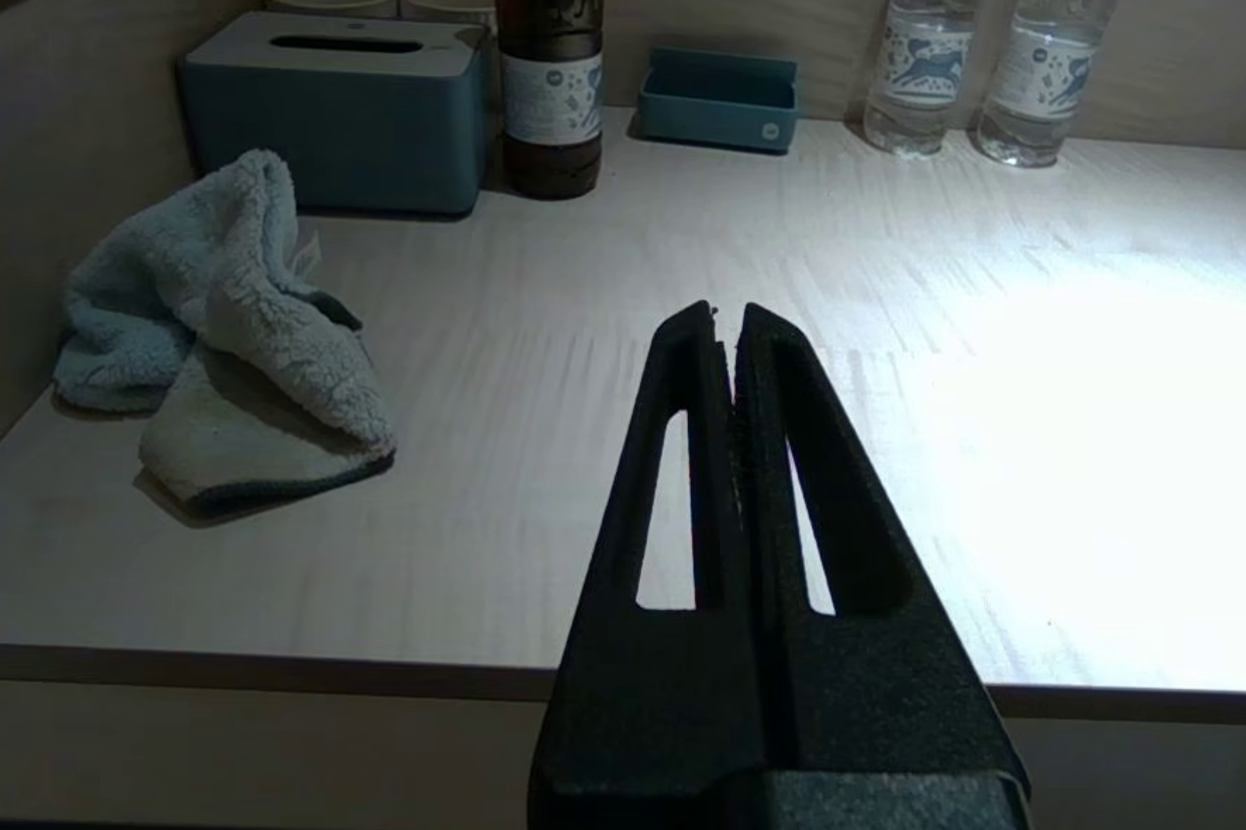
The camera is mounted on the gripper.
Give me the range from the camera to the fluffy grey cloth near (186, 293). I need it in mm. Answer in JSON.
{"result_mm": 381}
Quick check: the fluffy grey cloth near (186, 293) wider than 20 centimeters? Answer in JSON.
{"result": false}
